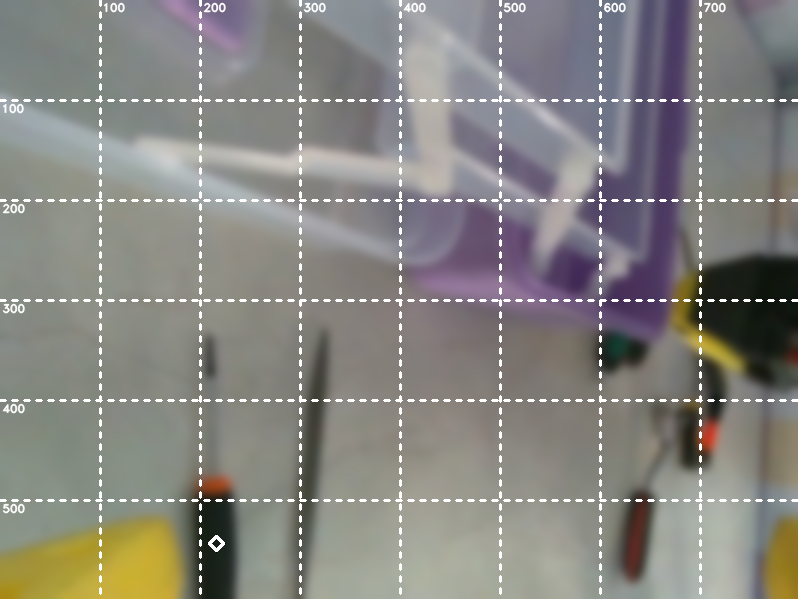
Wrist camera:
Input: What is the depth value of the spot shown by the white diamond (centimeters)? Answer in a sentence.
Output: From where the picture was taken, the spot shown by the white diamond is about 19.8 centimeters away.
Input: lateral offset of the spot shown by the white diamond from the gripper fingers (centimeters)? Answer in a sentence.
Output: Seen from the wrist camera, the spot shown by the white diamond is offset from the fingertips by 8.6 centimeters to the left.
